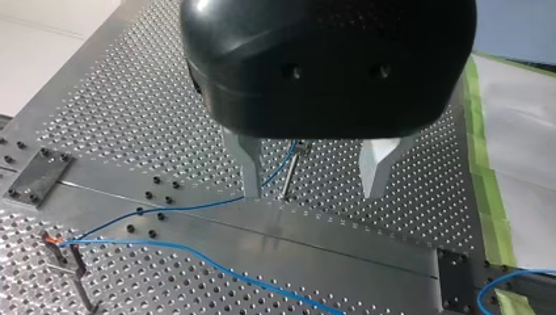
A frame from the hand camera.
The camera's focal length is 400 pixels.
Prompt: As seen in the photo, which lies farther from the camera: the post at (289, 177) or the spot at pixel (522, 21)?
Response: The spot at pixel (522, 21)

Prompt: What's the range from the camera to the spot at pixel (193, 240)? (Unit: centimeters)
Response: 56.0 cm

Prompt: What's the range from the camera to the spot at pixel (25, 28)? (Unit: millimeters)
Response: 1833 mm

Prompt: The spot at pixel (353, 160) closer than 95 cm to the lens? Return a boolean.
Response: True

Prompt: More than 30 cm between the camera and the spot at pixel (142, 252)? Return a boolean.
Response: True

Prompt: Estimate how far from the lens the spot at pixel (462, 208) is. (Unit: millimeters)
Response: 690 mm

